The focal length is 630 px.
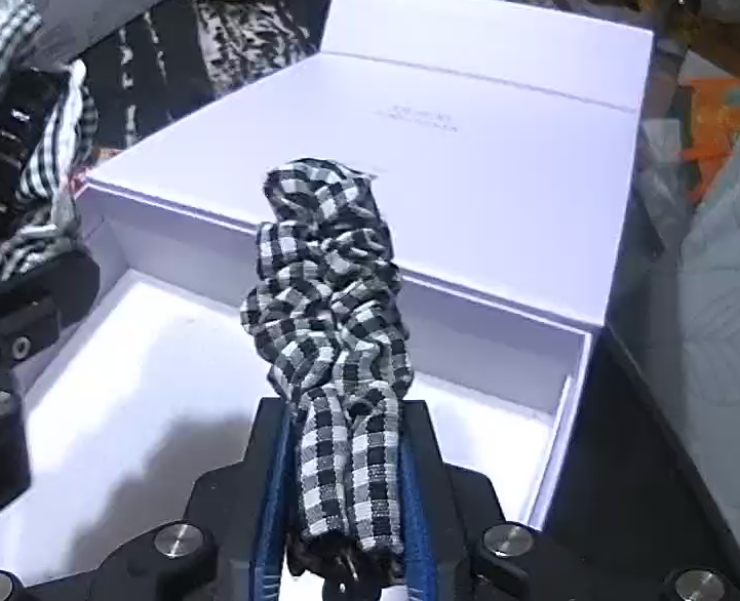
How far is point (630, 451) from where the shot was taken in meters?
0.226

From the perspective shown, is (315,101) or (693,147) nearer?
(315,101)

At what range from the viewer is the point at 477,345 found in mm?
221

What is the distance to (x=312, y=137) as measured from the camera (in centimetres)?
29.0

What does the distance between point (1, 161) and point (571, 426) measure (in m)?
0.169

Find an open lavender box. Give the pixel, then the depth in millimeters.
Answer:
(192,372), 256 millimeters

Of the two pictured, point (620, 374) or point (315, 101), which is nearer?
point (620, 374)

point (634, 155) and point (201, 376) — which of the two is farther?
point (634, 155)

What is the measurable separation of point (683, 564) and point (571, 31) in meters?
0.305

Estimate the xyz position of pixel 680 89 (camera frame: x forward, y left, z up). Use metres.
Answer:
(1.173, -0.666, 0.433)

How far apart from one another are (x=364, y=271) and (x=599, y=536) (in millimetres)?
147

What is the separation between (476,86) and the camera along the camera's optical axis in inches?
14.32

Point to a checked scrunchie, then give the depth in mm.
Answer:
[330, 270], 128 mm

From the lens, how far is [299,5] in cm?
47.5

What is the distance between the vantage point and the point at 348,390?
0.115m

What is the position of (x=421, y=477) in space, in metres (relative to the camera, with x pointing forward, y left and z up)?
(0.097, -0.008, -0.028)

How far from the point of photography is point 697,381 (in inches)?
16.47

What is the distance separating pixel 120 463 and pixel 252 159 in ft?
0.464

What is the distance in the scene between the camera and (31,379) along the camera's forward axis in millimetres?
252
